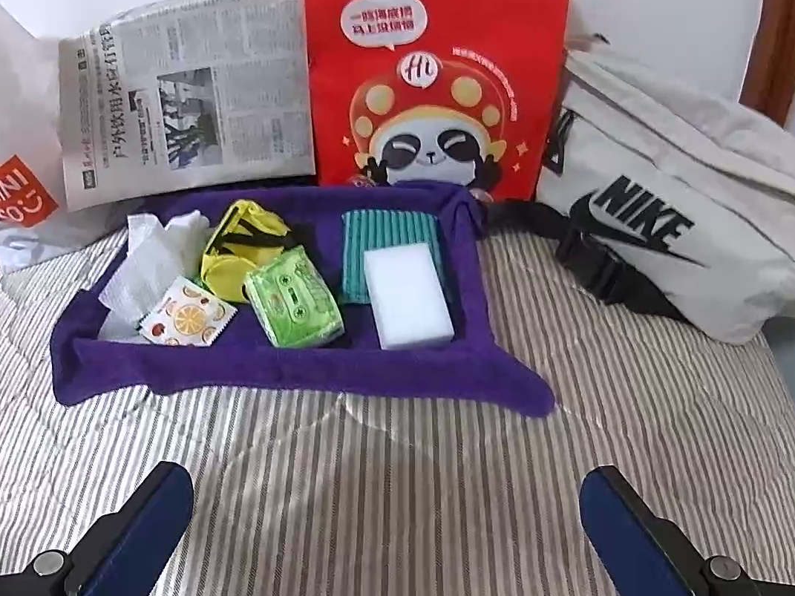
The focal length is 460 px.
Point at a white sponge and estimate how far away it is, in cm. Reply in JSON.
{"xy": [408, 301], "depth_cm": 32.5}
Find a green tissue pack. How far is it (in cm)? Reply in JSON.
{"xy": [297, 311], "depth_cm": 32.6}
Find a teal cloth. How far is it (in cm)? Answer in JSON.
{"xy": [367, 227], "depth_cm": 41.0}
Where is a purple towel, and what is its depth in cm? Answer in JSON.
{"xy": [470, 368], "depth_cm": 30.2}
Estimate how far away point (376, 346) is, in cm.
34.2
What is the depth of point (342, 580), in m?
0.236
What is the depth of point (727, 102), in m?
0.277
